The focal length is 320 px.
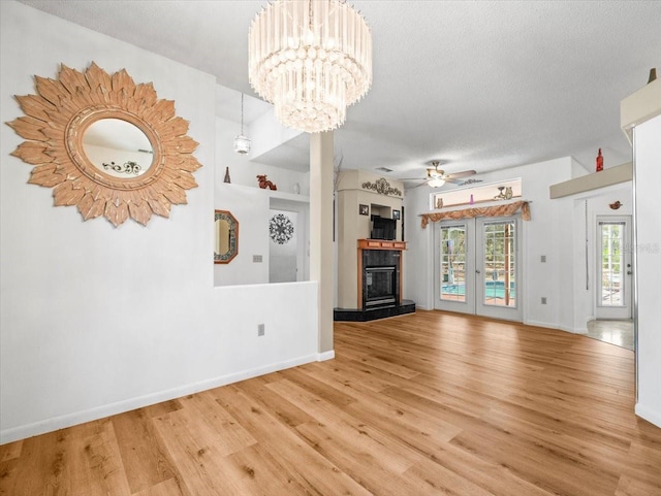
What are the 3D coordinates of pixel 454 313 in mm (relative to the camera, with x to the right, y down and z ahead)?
(2679, 1423, 6820)

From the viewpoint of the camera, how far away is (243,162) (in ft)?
18.1

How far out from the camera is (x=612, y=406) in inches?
99.1

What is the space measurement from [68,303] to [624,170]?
5793mm

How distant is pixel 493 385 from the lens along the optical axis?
2.95 m

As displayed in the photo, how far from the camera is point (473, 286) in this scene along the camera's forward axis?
6684 millimetres

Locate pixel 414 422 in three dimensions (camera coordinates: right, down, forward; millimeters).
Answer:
(604, 1253, 2275)

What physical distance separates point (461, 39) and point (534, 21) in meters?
0.49

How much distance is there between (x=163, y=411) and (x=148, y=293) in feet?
3.03

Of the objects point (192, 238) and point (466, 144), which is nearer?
point (192, 238)

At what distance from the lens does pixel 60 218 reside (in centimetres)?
225

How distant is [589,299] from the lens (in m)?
6.01

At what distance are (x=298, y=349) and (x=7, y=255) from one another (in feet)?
8.25

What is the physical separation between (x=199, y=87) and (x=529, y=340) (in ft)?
17.2

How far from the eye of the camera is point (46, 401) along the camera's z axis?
217 cm

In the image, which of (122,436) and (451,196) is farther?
(451,196)

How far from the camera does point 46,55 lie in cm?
222

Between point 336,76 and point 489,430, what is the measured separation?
96.1 inches

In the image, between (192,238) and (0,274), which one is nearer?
(0,274)

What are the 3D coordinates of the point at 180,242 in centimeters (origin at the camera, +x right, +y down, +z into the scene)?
(-131, -4, 276)

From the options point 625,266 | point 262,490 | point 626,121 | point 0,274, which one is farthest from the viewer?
point 625,266

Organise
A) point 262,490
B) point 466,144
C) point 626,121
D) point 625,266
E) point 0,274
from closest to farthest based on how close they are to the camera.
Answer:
point 262,490
point 0,274
point 626,121
point 466,144
point 625,266

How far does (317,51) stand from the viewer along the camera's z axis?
59.5 inches
